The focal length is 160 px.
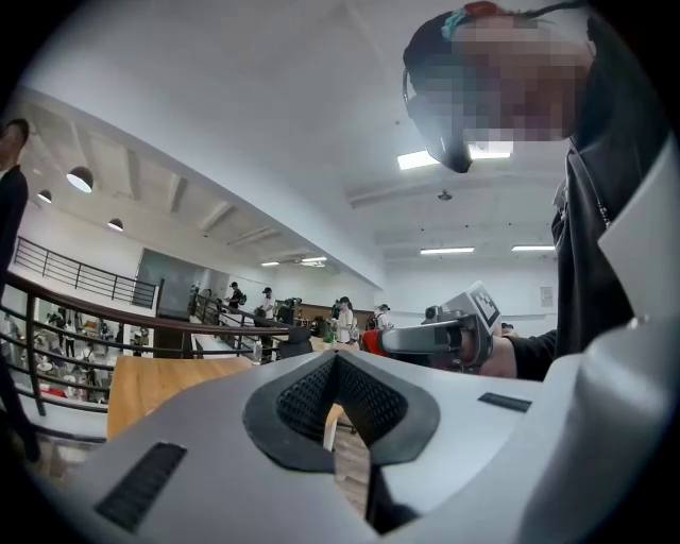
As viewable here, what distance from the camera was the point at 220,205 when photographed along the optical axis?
3326 mm

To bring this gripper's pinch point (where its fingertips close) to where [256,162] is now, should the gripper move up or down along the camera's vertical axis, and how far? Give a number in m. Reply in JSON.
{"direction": "up", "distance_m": 1.054}

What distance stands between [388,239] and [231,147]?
329.5 centimetres

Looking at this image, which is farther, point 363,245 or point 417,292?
point 417,292

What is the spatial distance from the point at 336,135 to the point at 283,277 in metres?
5.064

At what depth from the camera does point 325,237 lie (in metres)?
2.003

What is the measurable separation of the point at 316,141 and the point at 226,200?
1378mm

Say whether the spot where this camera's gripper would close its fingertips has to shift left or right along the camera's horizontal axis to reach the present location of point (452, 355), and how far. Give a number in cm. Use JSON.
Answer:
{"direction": "right", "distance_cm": 13.0}

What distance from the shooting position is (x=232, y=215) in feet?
11.937

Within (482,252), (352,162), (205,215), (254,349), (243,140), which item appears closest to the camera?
(254,349)

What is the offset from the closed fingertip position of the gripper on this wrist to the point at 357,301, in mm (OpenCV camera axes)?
(515, 715, 4328)

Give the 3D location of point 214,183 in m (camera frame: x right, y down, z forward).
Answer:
(-0.899, -0.655, 0.895)

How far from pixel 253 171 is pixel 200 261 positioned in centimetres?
481.5

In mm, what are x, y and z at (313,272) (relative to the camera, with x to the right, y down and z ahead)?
(-840, -45, 5374)

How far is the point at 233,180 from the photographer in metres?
1.001

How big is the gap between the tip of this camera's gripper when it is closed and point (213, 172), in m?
1.413

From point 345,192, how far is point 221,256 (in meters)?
4.793

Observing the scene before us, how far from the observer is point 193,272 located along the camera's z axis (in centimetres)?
420.6

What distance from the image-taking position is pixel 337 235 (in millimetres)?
2238

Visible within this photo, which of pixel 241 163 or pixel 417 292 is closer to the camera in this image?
pixel 241 163

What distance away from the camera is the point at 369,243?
3284 millimetres

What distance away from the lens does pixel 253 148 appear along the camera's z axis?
3.698ft

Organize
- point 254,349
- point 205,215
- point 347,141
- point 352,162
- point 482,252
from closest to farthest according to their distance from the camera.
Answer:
1. point 254,349
2. point 347,141
3. point 352,162
4. point 482,252
5. point 205,215

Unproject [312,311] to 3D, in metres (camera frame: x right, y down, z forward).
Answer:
(-0.841, 1.234, 5.091)

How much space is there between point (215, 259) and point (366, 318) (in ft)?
17.000

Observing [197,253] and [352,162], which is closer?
[352,162]

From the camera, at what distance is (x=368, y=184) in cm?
228.3
